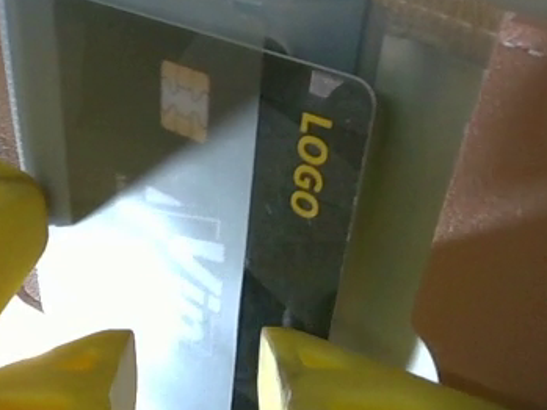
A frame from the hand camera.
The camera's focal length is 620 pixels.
Give the depth of the point at (88, 273) relative to the camera. -> 13 centimeters.
How much further away from here is the point at (202, 305) than the point at (392, 61)? -> 3 centimeters.
What's the distance between the point at (88, 273) and the point at (207, 13)? -> 7 centimeters.
between the point at (533, 409) and the point at (408, 357) which is further from camera -> The point at (408, 357).
